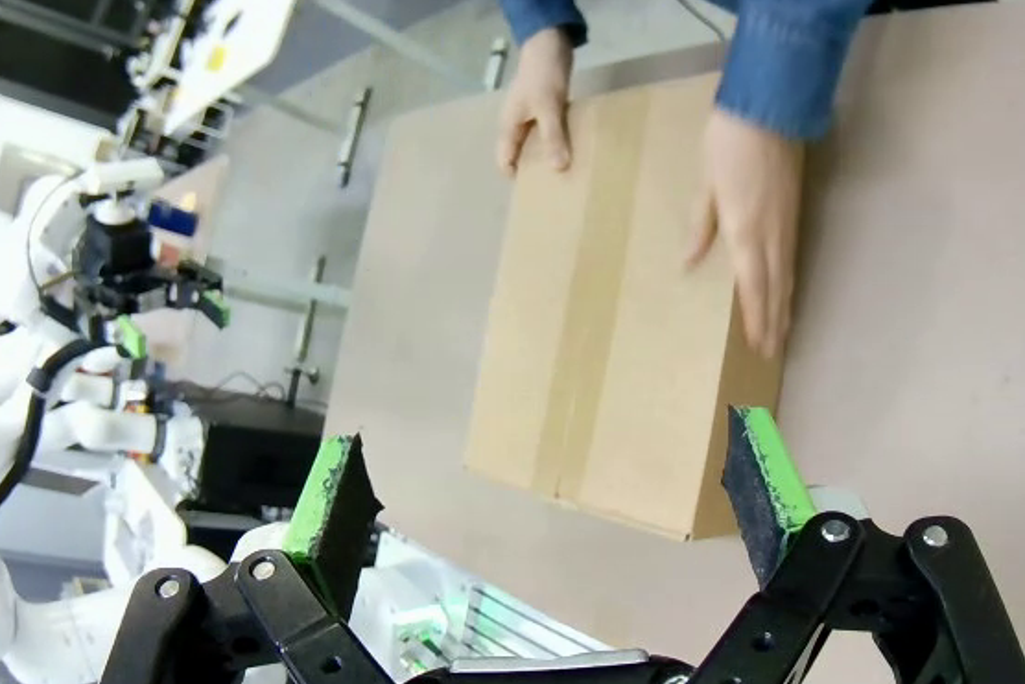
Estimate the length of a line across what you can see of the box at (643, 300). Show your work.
Real span ~ 34.8 cm
Opposite edges: (601, 515), (688, 80)
Span in the image = sqrt((688 - 601)**2 + (515 - 80)**2) = 444 px
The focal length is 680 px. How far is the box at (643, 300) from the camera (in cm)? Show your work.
Depth = focal length * real span / span in the image = 680 * 34.8 / 444 = 53.3 cm
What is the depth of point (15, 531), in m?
3.730
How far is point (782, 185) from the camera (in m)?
0.432
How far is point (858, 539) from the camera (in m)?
0.093
